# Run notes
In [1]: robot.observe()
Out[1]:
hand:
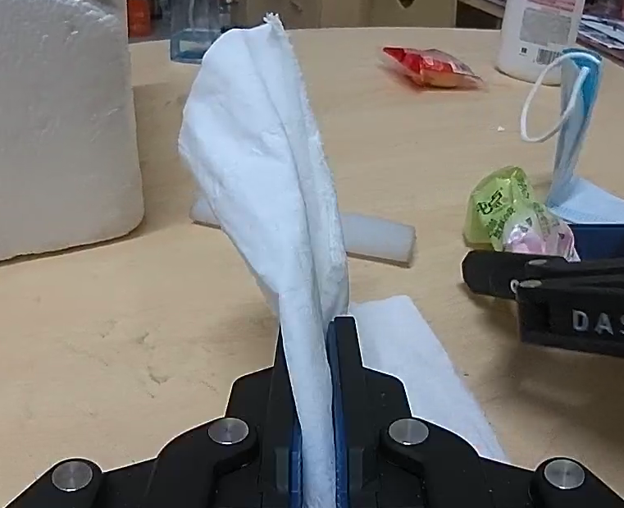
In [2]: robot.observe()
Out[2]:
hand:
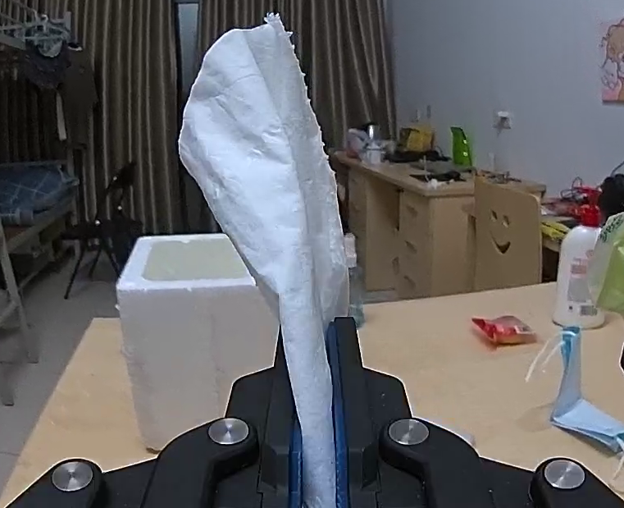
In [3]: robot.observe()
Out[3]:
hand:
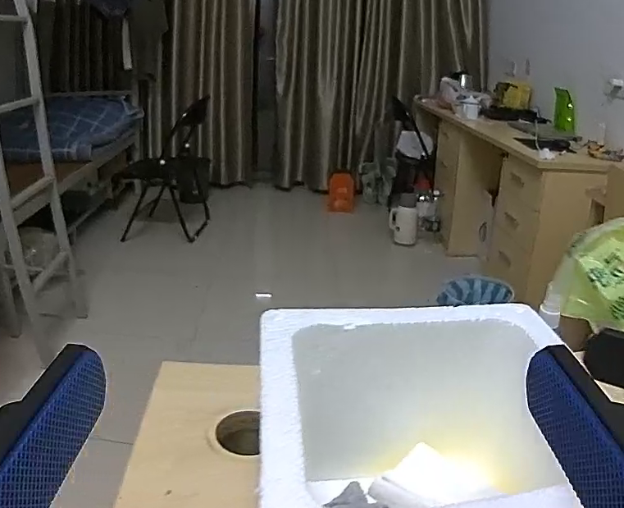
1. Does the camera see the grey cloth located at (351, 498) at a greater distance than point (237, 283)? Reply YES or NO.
NO.
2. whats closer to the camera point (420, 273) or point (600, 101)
Point (600, 101).
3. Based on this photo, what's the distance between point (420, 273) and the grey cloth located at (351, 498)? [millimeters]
2187mm.
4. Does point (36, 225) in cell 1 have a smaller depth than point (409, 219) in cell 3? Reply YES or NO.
YES.
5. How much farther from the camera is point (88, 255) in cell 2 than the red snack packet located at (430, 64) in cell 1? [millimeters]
2947mm.
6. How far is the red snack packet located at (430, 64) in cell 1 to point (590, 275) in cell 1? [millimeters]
299mm.
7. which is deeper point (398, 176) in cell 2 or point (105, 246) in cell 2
Point (105, 246) in cell 2.
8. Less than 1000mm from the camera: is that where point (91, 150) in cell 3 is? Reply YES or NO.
NO.
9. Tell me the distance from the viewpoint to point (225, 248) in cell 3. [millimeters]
2630mm.
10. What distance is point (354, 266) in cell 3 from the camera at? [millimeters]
2498mm.
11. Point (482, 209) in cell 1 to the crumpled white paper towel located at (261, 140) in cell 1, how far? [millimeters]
138mm.
